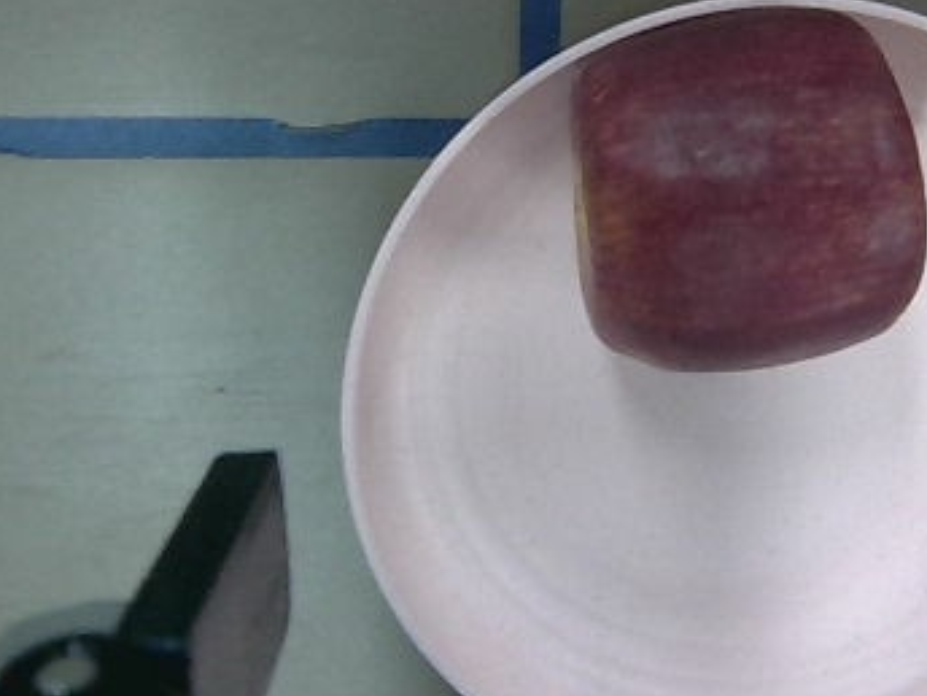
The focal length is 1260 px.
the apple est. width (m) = 0.064
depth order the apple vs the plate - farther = plate
